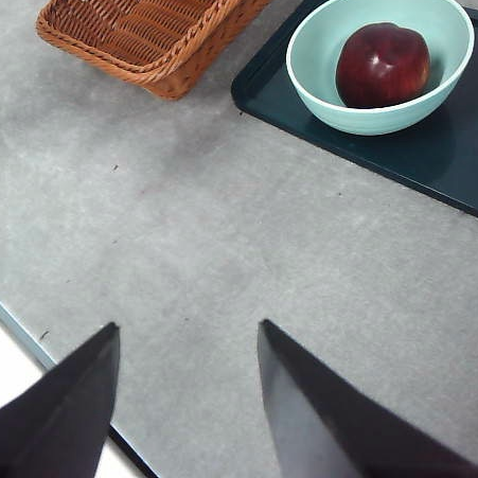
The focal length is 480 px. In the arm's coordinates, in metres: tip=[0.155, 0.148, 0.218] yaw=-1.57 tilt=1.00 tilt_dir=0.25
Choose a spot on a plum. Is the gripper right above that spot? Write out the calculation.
Plum: pixel (383, 64)
Going straight down, the gripper lands at: (306, 449)
Offset right in the image ≈ 0.089 m
Offset up in the image ≈ 0.225 m
Image right, in the arm's axes = (cos(yaw), sin(yaw)) = (cos(-1.57), sin(-1.57)) = (0.001, -1.000)
Image up, in the arm's axes = (-sin(yaw), cos(yaw)) = (1.000, 0.001)
Move = offset right * image right + offset up * image up = 0.089 * (0.001, -1.000) + 0.225 * (1.000, 0.001) = (0.225, -0.089) m
New position = tip + move = (0.155, 0.148) + (0.225, -0.089) = (0.380, 0.059) m
Distance to move = sqrt(0.225^2 + (-0.089)^2) = 0.242 m
Lined up (within 0.02 m)? 0.242 >= 0.02, so no
